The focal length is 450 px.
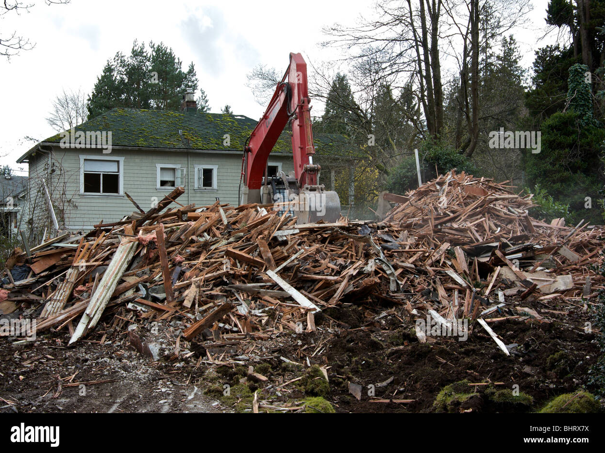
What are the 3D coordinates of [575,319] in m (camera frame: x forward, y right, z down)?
(6.08, 3.64, 1.24)

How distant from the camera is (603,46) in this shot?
1892 cm

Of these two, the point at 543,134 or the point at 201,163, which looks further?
the point at 201,163

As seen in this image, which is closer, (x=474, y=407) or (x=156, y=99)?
(x=474, y=407)

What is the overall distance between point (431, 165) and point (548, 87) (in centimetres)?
674

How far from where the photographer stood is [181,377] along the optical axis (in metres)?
4.63

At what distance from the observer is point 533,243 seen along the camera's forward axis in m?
8.85

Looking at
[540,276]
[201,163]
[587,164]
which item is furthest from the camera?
[201,163]

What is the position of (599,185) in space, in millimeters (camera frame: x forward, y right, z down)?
(16040, 10452, -1448)

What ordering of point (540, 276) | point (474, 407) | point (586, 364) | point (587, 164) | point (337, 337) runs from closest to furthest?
point (474, 407), point (586, 364), point (337, 337), point (540, 276), point (587, 164)

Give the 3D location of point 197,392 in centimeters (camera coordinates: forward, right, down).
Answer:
(426, -98, 156)

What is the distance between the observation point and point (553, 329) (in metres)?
5.42

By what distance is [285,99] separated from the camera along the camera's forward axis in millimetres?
9633

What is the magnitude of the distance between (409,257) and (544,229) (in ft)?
13.3

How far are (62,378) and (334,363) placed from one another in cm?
278

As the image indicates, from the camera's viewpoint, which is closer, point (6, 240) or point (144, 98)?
point (6, 240)

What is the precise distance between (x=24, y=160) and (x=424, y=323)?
2208 centimetres

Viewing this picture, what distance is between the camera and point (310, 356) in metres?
5.11

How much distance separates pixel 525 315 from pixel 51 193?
1216 cm

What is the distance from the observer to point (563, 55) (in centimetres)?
1970

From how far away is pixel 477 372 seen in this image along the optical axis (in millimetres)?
4448

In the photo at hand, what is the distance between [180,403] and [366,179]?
1773 cm

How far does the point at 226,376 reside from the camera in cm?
458
